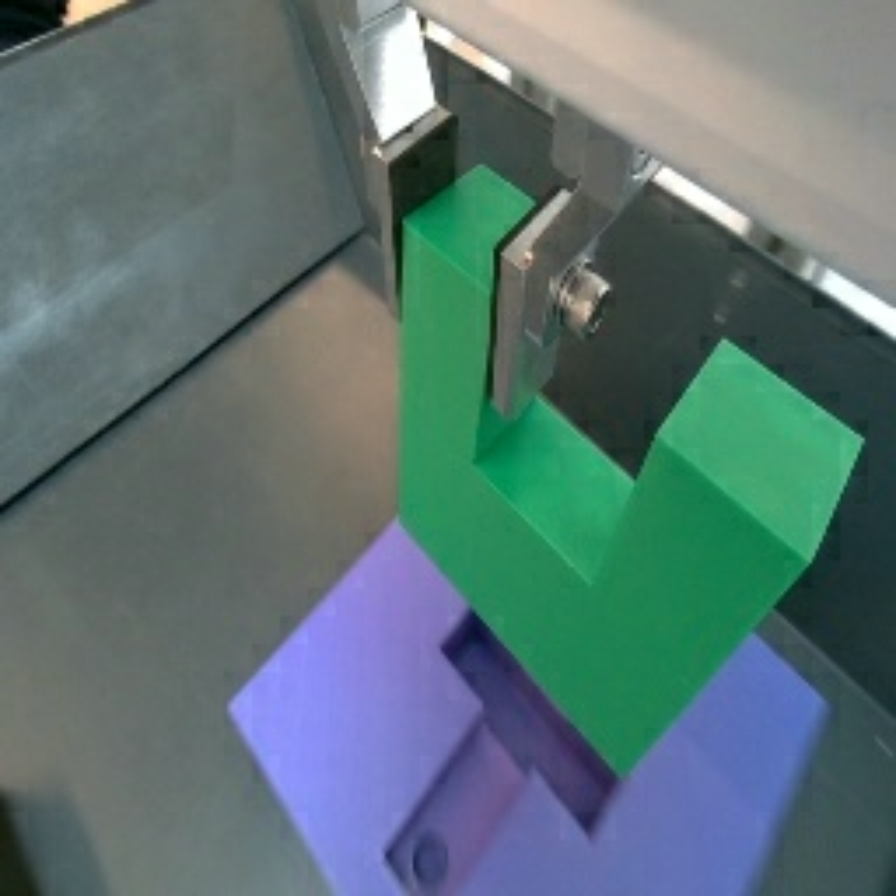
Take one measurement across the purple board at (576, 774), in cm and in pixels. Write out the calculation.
True span ≈ 27.1 cm
Opposite edges: (256, 675), (774, 836)
Span in the image = √((774 − 256)² + (836 − 675)²) = 542 px
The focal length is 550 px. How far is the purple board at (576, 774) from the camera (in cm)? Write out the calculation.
Distance = focal length × true span ÷ span in the image = 550 × 27.1 ÷ 542 = 27.5 cm
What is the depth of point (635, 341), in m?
0.389
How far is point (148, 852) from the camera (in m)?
0.306
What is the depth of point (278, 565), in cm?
38.6
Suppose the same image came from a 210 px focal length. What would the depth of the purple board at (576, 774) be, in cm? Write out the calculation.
Distance = focal length × true span ÷ span in the image = 210 × 27.1 ÷ 542 = 10.5 cm
